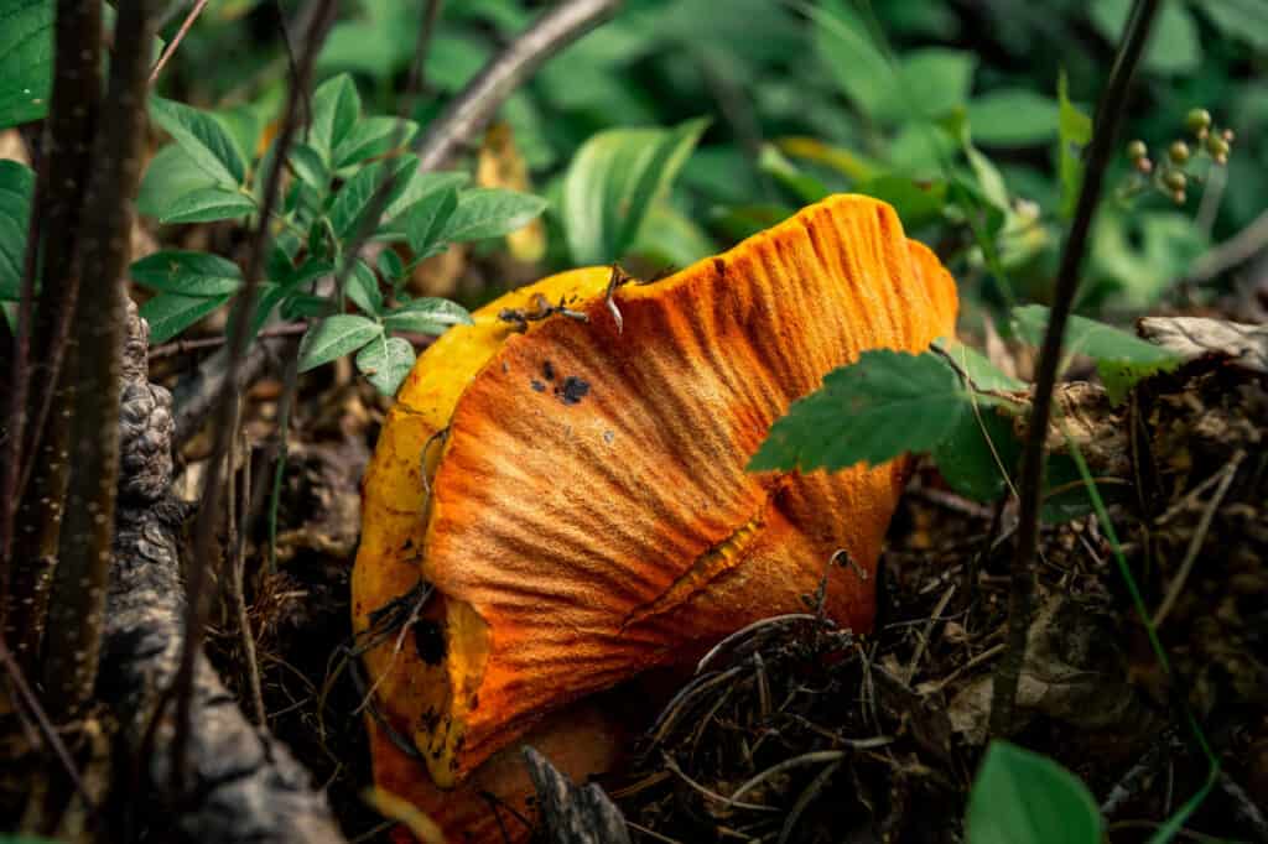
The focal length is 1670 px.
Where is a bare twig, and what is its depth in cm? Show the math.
Pixel: (1199, 537)
Edge pixels: (1157, 626), (1240, 451)
Size in the image = √((1240 - 1157)² + (626 - 451)²) = 194 px
Real size ≈ 3.9 cm
Depth = focal length × real size / size in the image = 1670 × 3.9 / 194 = 33.6 cm
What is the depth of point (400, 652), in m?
0.367
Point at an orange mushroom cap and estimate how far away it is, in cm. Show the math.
Pixel: (627, 479)
Edge pixels: (373, 677), (920, 246)
Size in the image = √((920 - 373)² + (677 - 246)²) = 696 px
Real size ≈ 15.3 cm
Depth = focal length × real size / size in the image = 1670 × 15.3 / 696 = 36.7 cm
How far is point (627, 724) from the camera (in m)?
0.388
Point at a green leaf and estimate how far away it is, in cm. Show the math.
Pixel: (869, 415)
Edge pixels: (748, 465), (990, 397)
Size in the image = √((990 - 748)² + (465 - 397)²) = 251 px
Real size ≈ 4.9 cm
Depth = focal length × real size / size in the image = 1670 × 4.9 / 251 = 32.6 cm
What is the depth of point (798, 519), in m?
0.379
